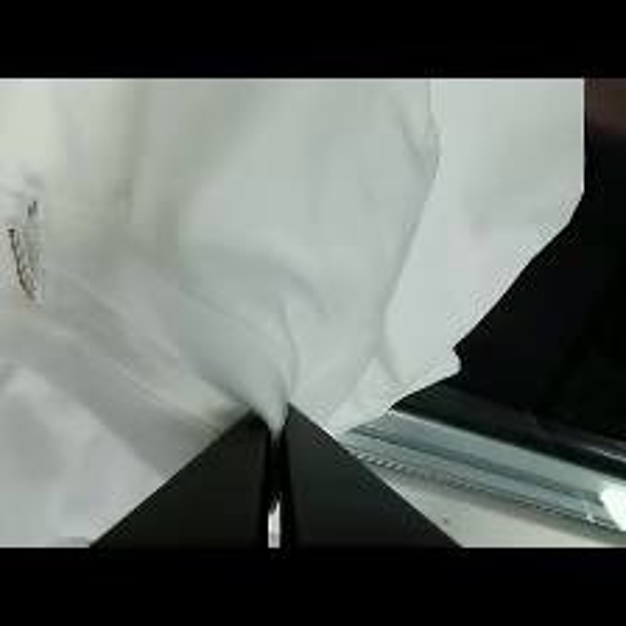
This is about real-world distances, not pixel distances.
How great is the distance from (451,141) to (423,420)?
0.532 ft

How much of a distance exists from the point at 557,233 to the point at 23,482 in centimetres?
31.6

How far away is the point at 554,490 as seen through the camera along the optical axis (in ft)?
1.330

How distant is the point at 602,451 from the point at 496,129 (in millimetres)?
213

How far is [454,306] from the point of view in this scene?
335 millimetres

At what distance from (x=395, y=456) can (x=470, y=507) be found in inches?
2.33

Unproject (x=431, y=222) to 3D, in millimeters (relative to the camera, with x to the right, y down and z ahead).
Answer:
(80, -63, 320)

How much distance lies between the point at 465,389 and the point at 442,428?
0.095 feet

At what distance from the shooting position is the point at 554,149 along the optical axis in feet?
1.009

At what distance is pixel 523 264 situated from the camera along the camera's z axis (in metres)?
0.331

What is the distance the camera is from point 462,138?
304mm

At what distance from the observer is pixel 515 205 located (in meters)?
0.318

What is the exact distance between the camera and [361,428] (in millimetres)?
386

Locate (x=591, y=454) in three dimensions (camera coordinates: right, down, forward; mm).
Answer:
(196, 66, 394)

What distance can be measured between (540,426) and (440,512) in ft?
0.267

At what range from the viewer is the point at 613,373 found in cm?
36.9

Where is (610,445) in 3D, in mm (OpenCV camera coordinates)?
(206, 60, 392)

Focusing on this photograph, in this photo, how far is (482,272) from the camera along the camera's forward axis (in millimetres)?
330
